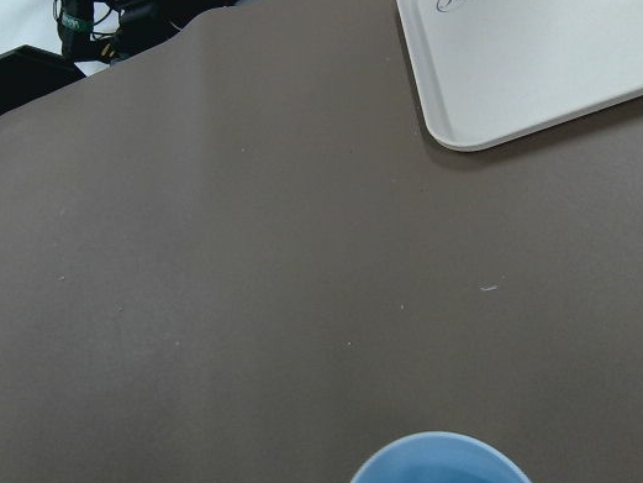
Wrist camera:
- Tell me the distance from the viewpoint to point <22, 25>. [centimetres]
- That's 102.7 centimetres.
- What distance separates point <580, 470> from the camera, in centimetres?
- The depth is 25.5 centimetres.
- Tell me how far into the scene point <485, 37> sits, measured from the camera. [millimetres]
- About 421 millimetres.
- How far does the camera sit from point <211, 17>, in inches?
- It's 24.0 inches away.
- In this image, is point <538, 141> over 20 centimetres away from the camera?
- yes
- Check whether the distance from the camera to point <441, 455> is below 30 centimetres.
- yes
